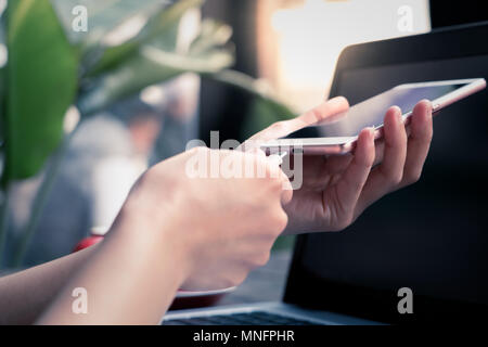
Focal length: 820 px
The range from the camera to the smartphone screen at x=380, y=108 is 55.4 cm.
